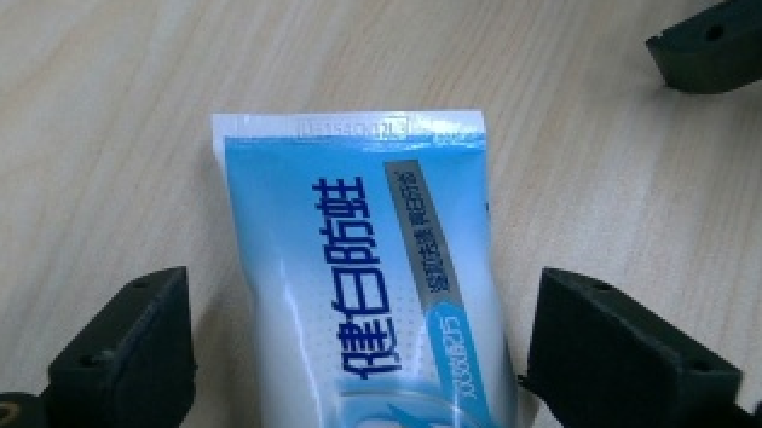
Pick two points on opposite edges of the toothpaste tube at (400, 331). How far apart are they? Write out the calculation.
Real span: about 4.3 cm
Endpoints: (257, 352), (499, 318)
Span in pixels = sqrt((499 - 257)^2 + (352 - 318)^2) = 244 px
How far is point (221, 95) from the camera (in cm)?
12.7
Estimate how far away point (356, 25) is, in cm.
13.3
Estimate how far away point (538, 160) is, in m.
0.123
